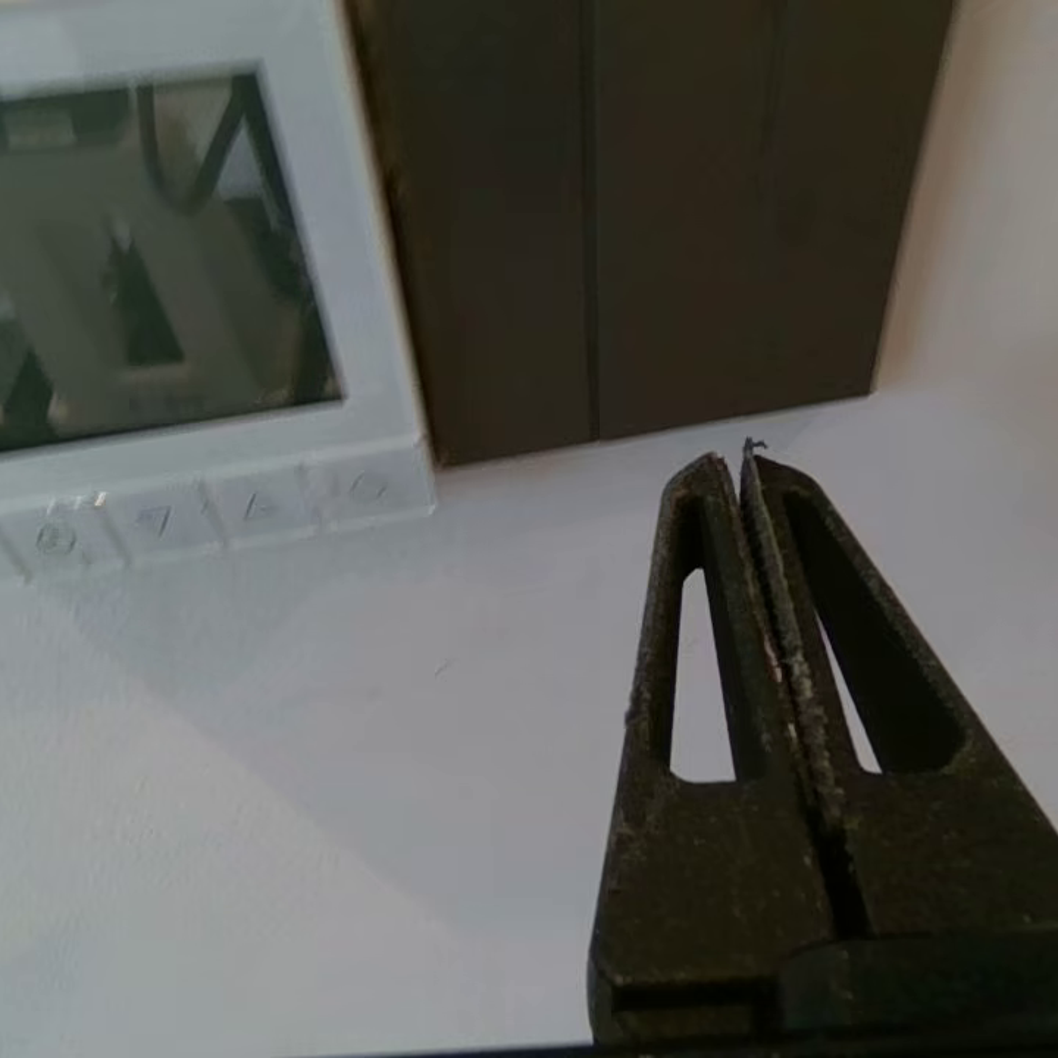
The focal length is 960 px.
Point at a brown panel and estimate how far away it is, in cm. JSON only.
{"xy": [628, 204], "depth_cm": 15.1}
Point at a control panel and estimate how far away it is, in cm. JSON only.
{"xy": [34, 281], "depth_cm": 13.2}
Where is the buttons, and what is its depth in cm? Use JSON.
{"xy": [157, 516], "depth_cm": 16.2}
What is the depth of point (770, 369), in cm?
18.2
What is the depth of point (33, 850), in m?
0.234
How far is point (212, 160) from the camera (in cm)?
12.7
